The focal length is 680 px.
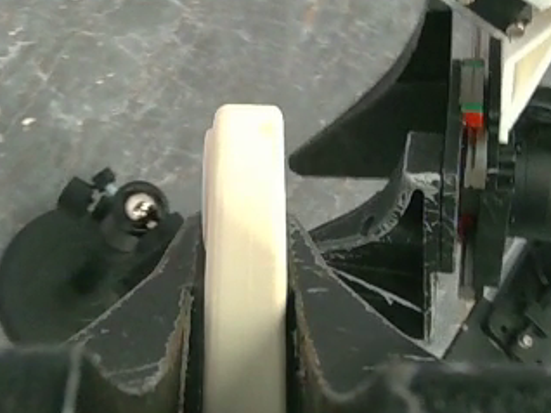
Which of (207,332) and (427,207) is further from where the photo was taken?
(427,207)

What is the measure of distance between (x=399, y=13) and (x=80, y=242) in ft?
1.29

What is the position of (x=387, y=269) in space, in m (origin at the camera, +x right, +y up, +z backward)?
(0.043, -0.024, -0.268)

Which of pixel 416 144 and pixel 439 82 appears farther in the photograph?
pixel 439 82

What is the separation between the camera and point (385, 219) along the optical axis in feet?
0.78

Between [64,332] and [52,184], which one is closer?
[64,332]

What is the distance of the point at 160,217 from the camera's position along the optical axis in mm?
312

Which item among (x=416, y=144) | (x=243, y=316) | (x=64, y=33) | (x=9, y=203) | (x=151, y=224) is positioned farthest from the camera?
(x=64, y=33)

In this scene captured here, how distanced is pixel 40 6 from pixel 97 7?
45 millimetres

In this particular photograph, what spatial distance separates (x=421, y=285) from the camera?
0.26 meters

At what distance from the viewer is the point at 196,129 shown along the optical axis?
0.53 m

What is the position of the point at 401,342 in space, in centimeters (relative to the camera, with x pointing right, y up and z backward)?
(1.5, -1.6, -8.5)

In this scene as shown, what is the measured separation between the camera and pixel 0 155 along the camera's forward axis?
467 millimetres

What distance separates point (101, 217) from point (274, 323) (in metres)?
0.24

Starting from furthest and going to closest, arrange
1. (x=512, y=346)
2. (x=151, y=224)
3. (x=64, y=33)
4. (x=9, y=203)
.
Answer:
(x=512, y=346)
(x=64, y=33)
(x=9, y=203)
(x=151, y=224)

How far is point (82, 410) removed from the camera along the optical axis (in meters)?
0.04

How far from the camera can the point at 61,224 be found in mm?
452

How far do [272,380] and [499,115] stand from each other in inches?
6.19

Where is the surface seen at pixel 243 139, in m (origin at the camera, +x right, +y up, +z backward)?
(-0.005, 0.011, -0.111)

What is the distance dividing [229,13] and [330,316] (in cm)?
52.6

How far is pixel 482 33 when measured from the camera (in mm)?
240

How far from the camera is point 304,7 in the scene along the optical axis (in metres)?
0.62

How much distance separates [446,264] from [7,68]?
0.38m
